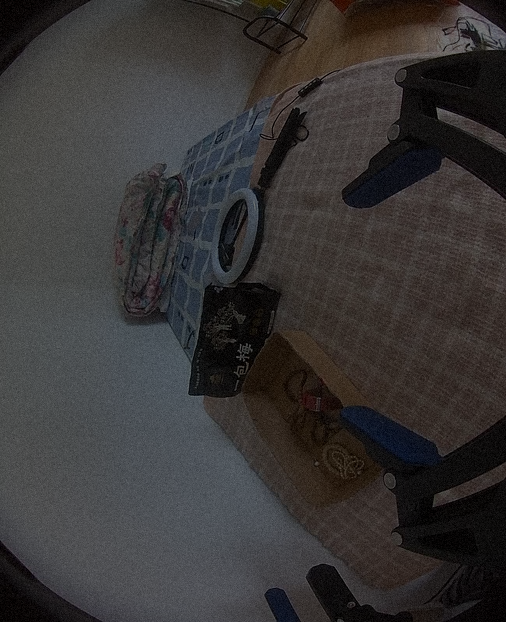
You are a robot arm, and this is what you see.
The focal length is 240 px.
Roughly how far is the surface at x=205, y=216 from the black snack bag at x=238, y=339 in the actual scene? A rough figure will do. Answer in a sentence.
They're about 60 cm apart.

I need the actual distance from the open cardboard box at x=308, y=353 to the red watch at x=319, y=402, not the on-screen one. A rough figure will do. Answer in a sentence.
It comes to 7 cm.

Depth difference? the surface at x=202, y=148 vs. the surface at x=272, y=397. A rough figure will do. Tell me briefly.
56 cm behind.

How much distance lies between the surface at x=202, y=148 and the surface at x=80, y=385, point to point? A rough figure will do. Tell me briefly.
About 121 cm, straight-line.

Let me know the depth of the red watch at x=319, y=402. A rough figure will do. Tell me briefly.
Estimated at 30 cm.

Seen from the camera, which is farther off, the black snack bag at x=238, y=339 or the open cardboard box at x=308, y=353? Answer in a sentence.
The black snack bag is farther.

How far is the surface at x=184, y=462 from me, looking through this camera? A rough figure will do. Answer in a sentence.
The camera is 47 cm from the surface at x=184, y=462.

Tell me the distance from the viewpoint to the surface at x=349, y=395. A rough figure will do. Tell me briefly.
29 cm or so.

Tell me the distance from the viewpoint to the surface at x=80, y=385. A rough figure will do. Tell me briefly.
Around 56 cm.

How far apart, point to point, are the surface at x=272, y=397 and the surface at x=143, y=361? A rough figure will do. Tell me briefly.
Best guess: 61 cm.

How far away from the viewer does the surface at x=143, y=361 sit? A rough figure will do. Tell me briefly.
Estimated at 81 cm.

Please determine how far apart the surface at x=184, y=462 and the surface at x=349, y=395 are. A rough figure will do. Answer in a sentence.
The distance is about 45 cm.

